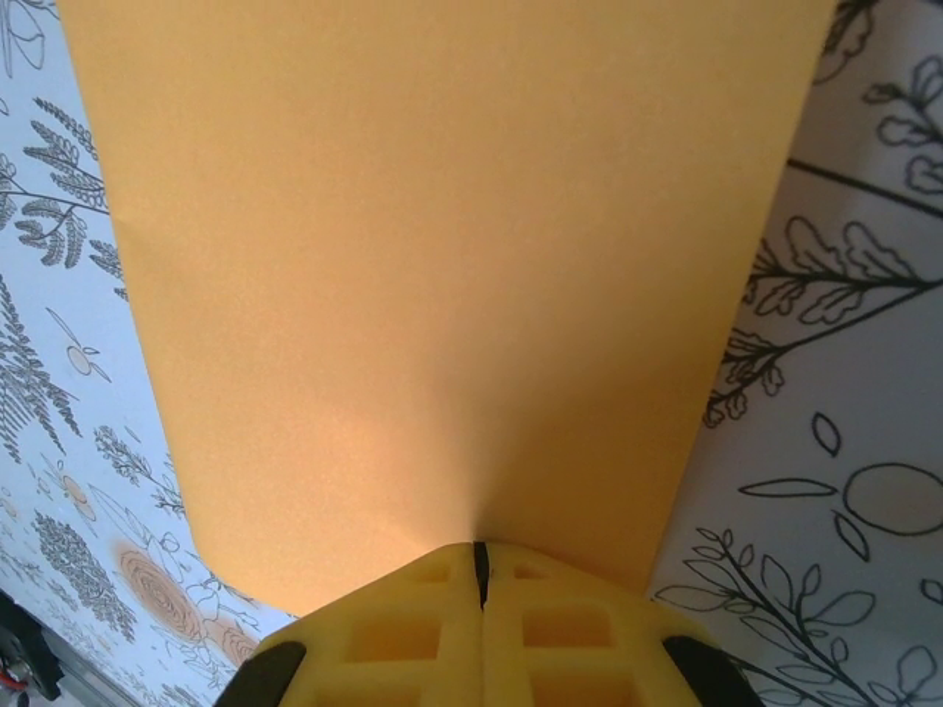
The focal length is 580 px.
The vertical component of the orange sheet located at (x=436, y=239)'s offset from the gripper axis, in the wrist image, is 5 cm up.
